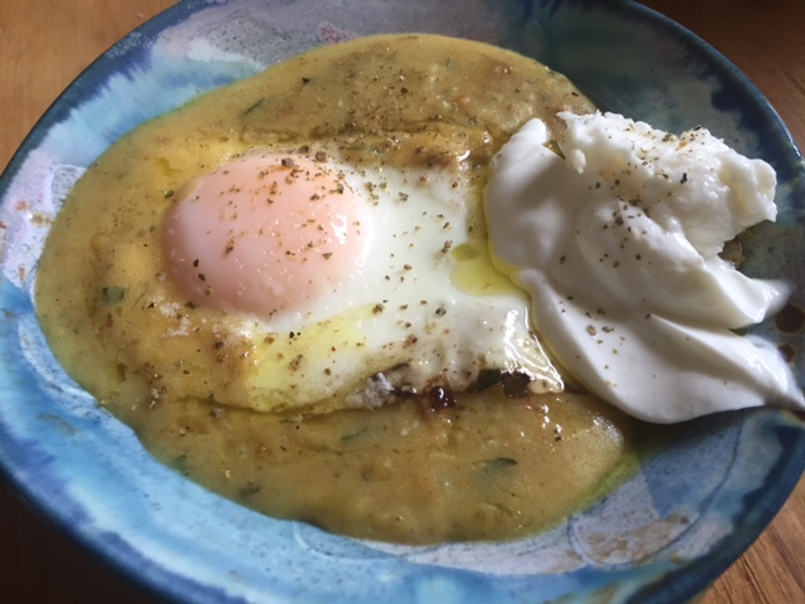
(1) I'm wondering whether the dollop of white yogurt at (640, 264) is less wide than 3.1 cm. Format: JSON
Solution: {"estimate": false}
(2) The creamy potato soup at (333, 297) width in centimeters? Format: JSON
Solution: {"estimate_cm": 12.8}
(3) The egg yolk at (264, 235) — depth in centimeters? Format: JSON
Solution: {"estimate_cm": 24.2}
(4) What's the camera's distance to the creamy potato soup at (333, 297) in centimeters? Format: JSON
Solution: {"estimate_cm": 24.2}
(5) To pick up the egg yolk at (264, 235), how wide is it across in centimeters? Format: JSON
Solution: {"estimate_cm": 4.4}
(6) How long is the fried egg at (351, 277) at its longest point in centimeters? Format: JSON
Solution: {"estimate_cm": 9.0}
